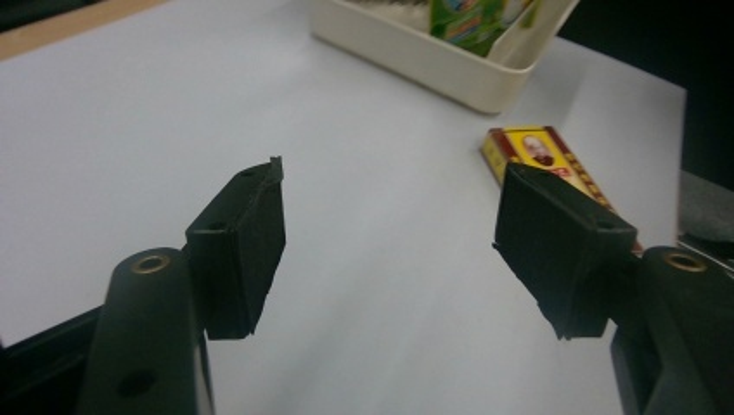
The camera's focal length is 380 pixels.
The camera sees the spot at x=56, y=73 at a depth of 0.292 m.
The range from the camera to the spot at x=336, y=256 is 0.227 m.
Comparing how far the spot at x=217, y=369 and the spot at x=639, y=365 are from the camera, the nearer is the spot at x=639, y=365.
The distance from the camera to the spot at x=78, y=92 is 0.282 m.
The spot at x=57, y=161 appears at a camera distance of 0.240 m.
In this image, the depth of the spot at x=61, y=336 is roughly 0.063 m.
